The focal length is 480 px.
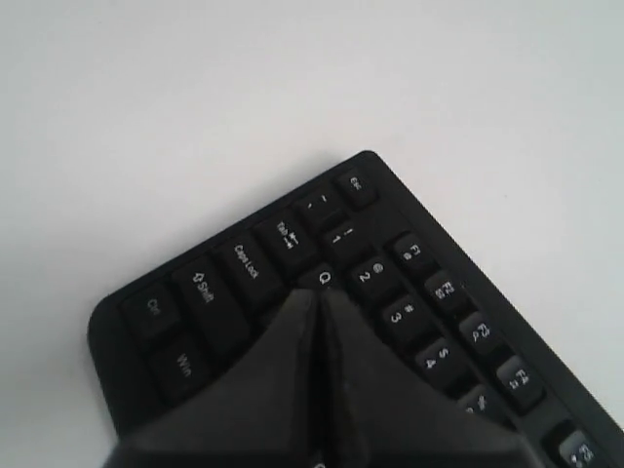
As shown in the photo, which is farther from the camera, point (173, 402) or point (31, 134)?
point (31, 134)

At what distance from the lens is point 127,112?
0.25 m

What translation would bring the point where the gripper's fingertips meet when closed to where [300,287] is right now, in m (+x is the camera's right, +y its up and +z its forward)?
(-0.006, 0.006, 0.063)

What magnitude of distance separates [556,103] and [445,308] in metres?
0.15

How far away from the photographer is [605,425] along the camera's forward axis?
163 mm

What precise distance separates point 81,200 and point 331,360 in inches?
7.03

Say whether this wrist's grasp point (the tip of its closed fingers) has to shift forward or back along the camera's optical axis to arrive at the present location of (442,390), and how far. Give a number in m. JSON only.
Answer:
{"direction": "forward", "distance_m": 0.045}

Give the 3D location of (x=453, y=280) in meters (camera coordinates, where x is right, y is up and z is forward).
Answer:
(0.055, -0.025, 0.186)

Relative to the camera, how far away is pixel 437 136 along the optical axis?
251 mm

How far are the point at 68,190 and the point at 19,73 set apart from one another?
85mm

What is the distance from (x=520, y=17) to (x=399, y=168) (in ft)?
0.47

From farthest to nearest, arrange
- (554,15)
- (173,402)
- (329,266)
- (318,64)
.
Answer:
(554,15) → (318,64) → (329,266) → (173,402)

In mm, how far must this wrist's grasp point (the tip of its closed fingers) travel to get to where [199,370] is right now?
66

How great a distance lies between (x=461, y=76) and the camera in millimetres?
274

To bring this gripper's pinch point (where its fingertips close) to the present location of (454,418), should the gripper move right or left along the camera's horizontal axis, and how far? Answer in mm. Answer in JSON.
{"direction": "right", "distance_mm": 17}

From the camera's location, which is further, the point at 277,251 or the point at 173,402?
the point at 277,251

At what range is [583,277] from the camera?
0.21m

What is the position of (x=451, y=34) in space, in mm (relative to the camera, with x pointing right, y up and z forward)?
(84, 108, 291)

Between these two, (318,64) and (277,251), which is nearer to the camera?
(277,251)

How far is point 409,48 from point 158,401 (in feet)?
0.75

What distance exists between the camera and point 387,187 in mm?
209

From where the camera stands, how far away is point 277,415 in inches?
2.42

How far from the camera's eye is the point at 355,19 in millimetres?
294

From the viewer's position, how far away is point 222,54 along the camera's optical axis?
0.902ft

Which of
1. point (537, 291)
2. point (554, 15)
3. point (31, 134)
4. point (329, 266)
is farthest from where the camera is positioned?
point (554, 15)

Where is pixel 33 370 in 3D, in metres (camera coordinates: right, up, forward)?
(-0.105, -0.059, 0.184)

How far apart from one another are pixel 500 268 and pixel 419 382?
0.514ft
